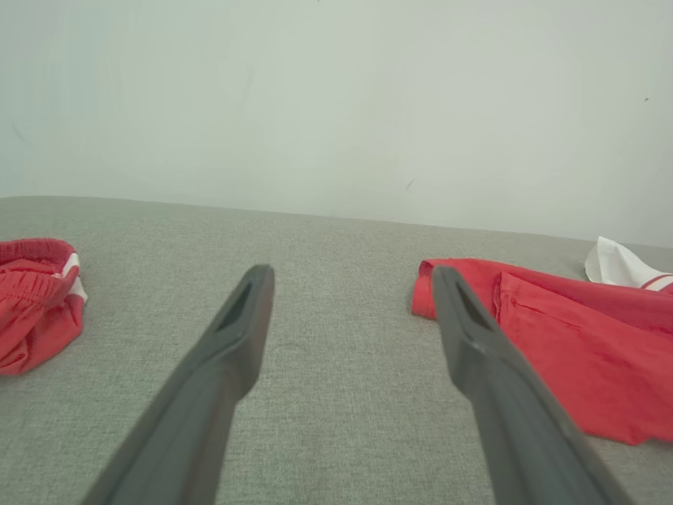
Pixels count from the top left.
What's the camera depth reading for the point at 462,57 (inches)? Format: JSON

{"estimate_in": 23.5}

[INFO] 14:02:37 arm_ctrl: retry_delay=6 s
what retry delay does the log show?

the retry delay is 6 s.

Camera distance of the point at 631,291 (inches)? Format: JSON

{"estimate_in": 12.6}

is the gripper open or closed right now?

it's open

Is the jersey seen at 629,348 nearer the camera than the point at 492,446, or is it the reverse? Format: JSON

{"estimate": "point at 492,446"}

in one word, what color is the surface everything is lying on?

gray

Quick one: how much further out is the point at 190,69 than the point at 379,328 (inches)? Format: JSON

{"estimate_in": 10.5}

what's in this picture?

two gray gripper fingers reach over a gray fabric-like surface with red cloth on the left and right, a bit of white cloth at the far right, and a pale wall behind.

